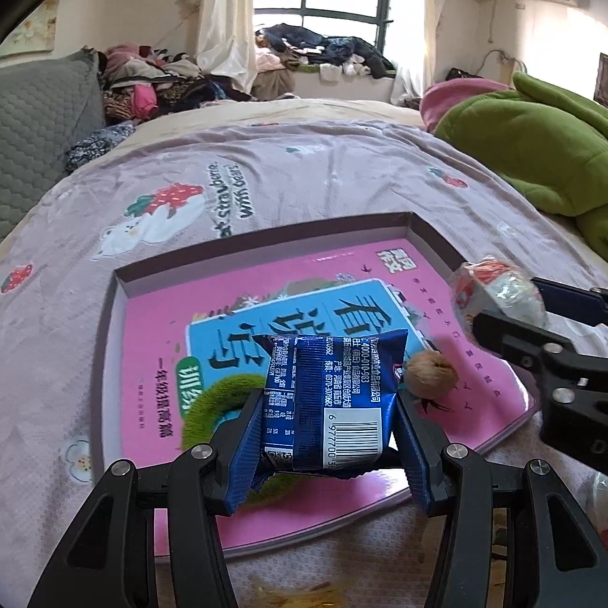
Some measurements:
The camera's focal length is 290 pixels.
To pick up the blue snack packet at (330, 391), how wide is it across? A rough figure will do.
5 cm

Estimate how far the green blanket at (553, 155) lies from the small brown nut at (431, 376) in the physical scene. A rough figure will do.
58 cm

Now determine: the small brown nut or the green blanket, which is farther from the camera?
the green blanket

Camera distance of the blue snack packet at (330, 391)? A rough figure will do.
11 cm

